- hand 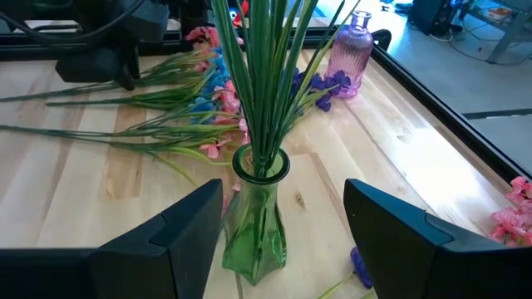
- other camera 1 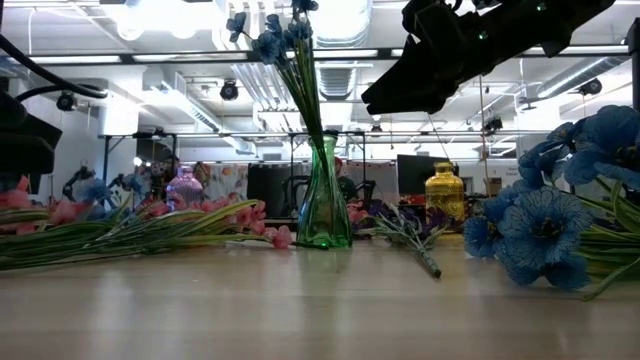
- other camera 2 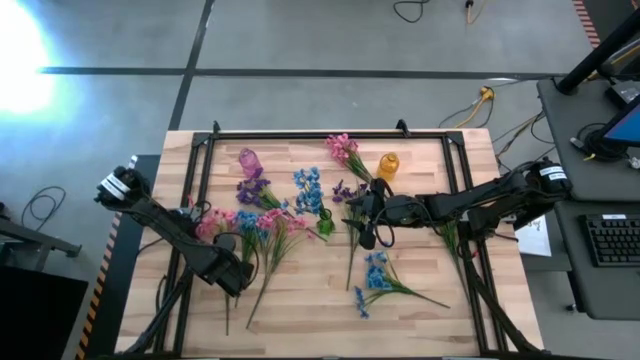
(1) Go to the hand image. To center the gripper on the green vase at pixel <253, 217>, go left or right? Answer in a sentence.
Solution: Relative to the gripper, the green vase at pixel <253, 217> is on the left.
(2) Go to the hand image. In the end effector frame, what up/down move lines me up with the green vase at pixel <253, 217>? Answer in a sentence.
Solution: Relative to where the jaws point in the wrist view, the green vase at pixel <253, 217> is 0.061 meters down.
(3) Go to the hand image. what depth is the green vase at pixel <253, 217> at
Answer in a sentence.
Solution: The camera's distance to the green vase at pixel <253, 217> comes out to 0.194 meters.
